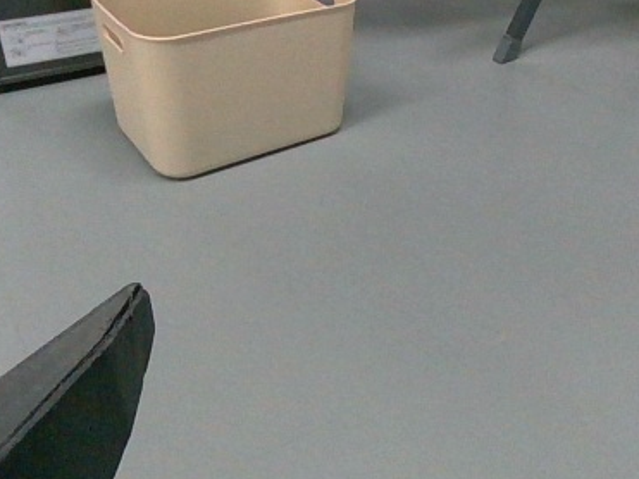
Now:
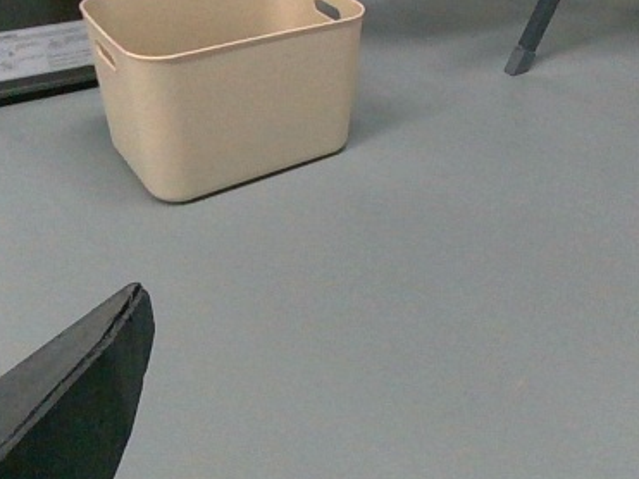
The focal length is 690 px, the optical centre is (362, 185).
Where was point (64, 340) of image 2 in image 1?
on the gripper
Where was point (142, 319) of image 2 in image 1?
on the gripper
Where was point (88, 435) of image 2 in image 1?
on the gripper
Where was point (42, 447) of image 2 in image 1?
on the gripper
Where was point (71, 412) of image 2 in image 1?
on the gripper
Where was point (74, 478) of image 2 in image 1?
on the gripper
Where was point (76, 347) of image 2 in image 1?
on the gripper
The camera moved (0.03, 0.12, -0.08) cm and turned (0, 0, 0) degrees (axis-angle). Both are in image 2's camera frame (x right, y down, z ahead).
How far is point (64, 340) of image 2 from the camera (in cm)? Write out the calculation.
Match in image 1: it moves with the camera, so can't triangulate
Depth by eye ≈ 8.3 cm
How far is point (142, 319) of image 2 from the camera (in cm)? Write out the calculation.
Match in image 1: it moves with the camera, so can't triangulate
Depth by eye ≈ 9.8 cm
